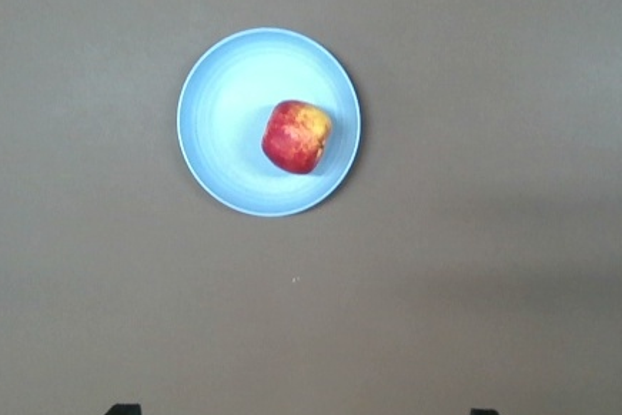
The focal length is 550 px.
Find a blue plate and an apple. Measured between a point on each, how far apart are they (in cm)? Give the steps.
Blue plate: at (261, 67), depth ≈ 60.4 cm
Apple: at (297, 131), depth ≈ 54.6 cm
Gap in the image plane ≈ 9.2 cm
Depth gap = 60.4 − 54.6 = 5.8 cm
Straight-line distance = √(gap in the image plane² + depth gap²) = √(9.2² + 5.8²) = 10.9 cm
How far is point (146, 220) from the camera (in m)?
0.644
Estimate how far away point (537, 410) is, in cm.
65.9
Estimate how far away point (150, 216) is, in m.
0.643
